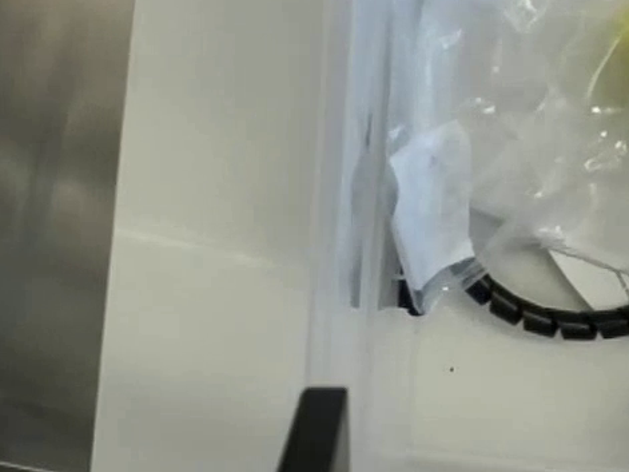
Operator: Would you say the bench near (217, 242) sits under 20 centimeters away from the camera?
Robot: No
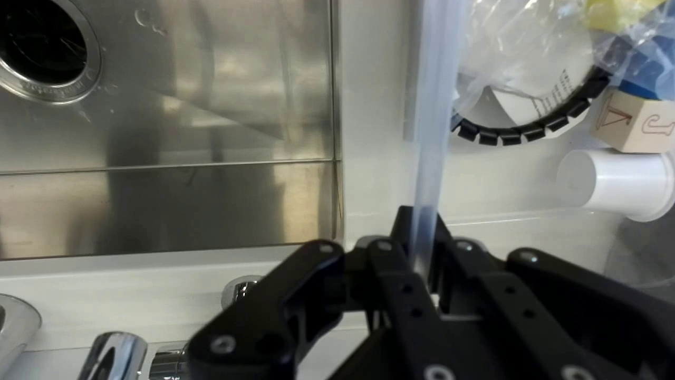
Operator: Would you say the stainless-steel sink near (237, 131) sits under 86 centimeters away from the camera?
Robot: Yes
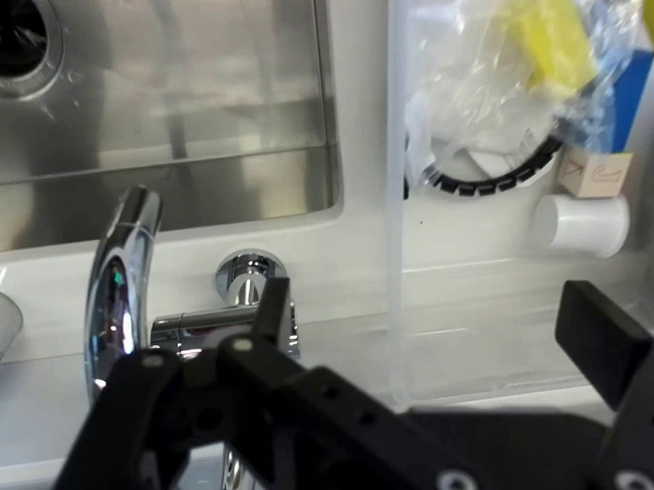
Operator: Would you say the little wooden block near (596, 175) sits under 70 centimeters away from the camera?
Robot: Yes
